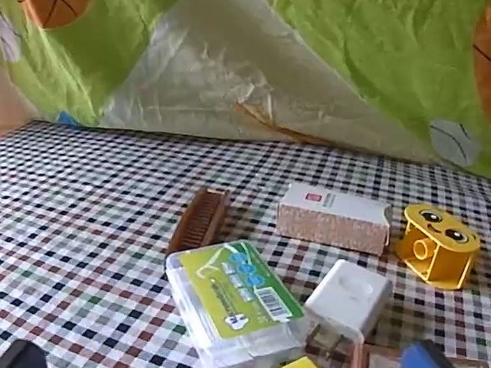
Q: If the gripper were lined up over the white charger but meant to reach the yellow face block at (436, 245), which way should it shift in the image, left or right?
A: right
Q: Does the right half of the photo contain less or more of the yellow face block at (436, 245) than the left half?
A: more
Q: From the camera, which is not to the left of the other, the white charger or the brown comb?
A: the white charger
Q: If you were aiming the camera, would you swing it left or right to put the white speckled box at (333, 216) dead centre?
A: right
